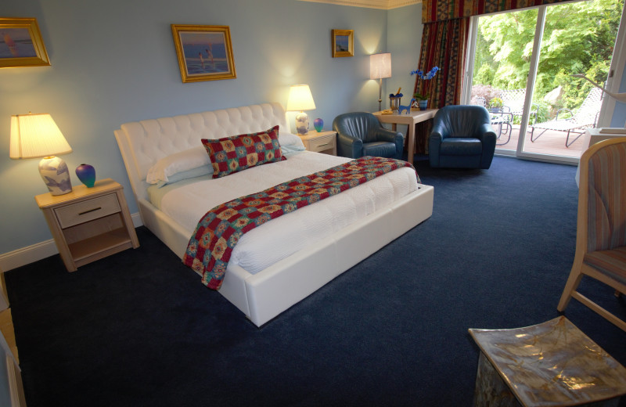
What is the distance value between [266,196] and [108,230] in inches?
76.9

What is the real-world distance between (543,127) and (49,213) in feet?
19.4

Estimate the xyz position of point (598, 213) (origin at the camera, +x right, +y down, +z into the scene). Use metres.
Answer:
(1.47, 0.05, 1.65)

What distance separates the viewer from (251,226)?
73.7 inches

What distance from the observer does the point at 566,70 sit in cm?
429

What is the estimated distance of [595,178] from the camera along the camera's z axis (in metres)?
1.63

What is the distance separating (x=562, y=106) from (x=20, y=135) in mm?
6032

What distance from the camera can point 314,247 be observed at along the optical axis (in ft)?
6.70

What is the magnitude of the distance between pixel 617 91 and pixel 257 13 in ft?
14.3

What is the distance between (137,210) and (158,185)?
25.9 inches

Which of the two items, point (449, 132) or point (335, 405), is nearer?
point (335, 405)

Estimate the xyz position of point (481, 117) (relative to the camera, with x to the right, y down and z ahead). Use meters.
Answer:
(2.31, -1.18, 4.39)

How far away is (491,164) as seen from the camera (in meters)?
4.61

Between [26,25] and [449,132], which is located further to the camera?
[449,132]

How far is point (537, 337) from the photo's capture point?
44.6 inches

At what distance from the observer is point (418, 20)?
500cm

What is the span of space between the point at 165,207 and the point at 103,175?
949mm

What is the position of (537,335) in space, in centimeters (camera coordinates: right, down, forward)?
(80, 47, 115)

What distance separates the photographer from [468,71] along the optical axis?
4.88 metres

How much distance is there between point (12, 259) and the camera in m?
2.76

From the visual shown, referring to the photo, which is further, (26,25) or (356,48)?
(356,48)

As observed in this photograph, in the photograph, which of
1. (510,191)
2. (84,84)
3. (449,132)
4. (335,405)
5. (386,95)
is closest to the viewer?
(335,405)

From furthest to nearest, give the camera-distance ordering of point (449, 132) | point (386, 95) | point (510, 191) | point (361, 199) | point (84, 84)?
1. point (386, 95)
2. point (449, 132)
3. point (510, 191)
4. point (84, 84)
5. point (361, 199)
